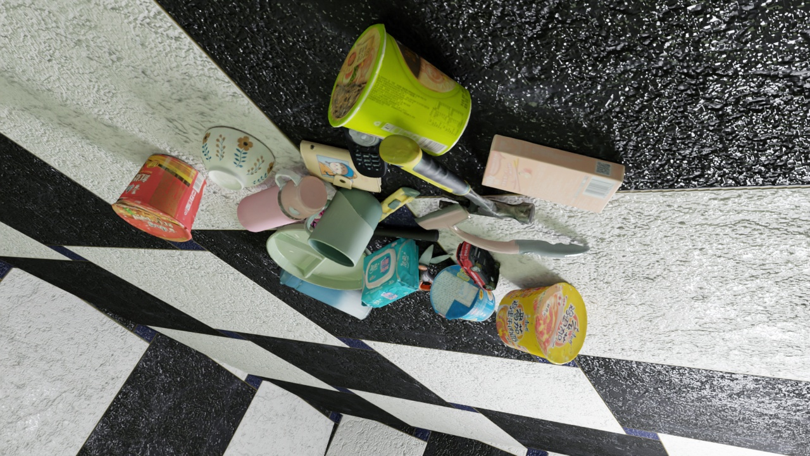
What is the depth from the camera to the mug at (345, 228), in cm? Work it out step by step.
Edges: (366, 191), (327, 258)
Physical span across the view: about 12.1 cm
Apparent span = sqrt((366 - 327)^2 + (258 - 191)^2) = 78 px
Focal length: about 580 px
Distance = focal length * physical span / apparent span = 580 * 12.1 / 78 = 90.0 cm
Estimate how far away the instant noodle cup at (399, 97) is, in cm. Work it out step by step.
Edges: (336, 77), (470, 115)
Physical span across the view: about 14.6 cm
Apparent span = sqrt((470 - 336)^2 + (115 - 77)^2) = 139 px
Distance = focal length * physical span / apparent span = 580 * 14.6 / 139 = 60.9 cm
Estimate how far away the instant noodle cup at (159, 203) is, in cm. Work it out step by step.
Edges: (116, 200), (191, 238)
Physical span across the view: about 14.8 cm
Apparent span = sqrt((191 - 116)^2 + (238 - 200)^2) = 84 px
Distance = focal length * physical span / apparent span = 580 * 14.8 / 84 = 102.2 cm
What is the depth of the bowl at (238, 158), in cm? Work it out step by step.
Edges: (202, 157), (275, 157)
Physical span across the view: about 11.2 cm
Apparent span = 275 - 202 = 73 px
Distance = focal length * physical span / apparent span = 580 * 11.2 / 73 = 89.0 cm
